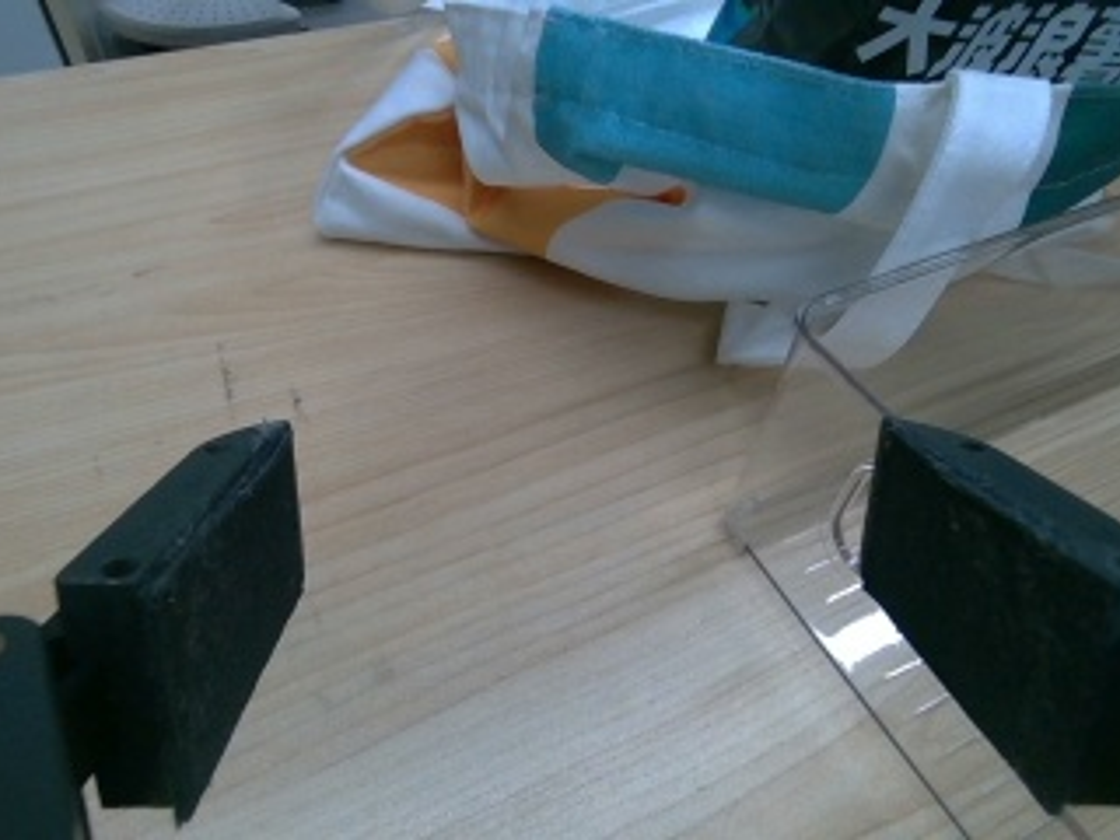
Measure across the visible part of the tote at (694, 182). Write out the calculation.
True span ≈ 25.7 cm
Edge pixels: (323, 182), (1104, 182)
Span in pixels = 1104 − 323 = 781 px
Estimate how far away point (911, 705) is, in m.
0.193
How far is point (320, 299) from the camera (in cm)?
29.1
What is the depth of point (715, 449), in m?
0.247
